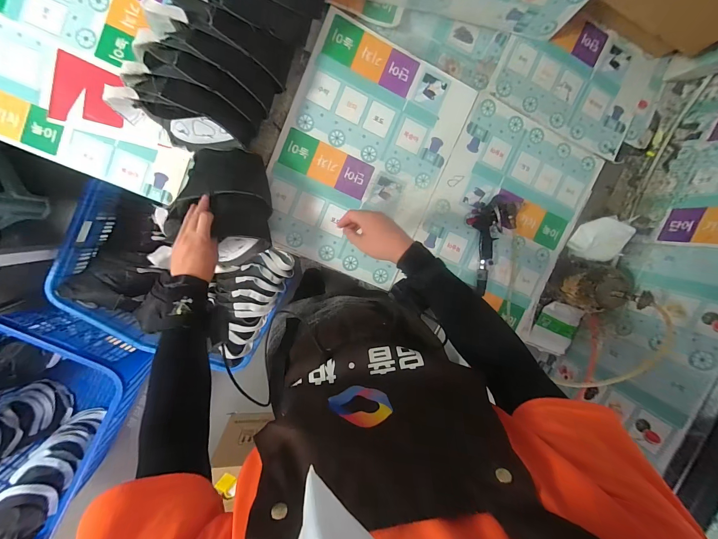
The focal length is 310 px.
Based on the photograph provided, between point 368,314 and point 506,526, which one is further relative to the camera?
point 368,314

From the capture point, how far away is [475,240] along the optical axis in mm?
809

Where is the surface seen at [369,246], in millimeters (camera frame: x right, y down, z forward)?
(18, -40, 547)

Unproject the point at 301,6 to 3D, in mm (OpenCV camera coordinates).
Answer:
(-111, -512, 602)

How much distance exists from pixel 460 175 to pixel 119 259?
125.4cm

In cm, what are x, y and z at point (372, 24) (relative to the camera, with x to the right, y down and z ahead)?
(3.2, -55.7, 70.4)

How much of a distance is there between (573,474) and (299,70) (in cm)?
81.6

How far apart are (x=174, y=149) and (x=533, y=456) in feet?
2.752

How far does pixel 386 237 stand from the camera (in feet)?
1.739

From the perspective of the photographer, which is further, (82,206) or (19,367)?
(19,367)

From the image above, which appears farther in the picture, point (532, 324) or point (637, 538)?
point (532, 324)

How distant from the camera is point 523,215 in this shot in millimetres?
828

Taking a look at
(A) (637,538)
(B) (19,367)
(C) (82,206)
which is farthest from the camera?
(B) (19,367)

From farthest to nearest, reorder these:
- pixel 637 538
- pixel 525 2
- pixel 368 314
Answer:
pixel 525 2 → pixel 368 314 → pixel 637 538

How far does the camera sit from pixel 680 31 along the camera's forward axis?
2.288 feet

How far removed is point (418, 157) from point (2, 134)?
3.005 ft

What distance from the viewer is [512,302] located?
85.7 centimetres

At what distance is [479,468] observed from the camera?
270 mm

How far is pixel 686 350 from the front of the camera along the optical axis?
0.674 m

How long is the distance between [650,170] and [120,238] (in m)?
1.752

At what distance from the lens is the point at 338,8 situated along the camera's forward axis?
68.5 cm

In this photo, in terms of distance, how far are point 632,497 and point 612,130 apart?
0.893 meters

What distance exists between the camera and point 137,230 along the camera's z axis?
3.927 ft
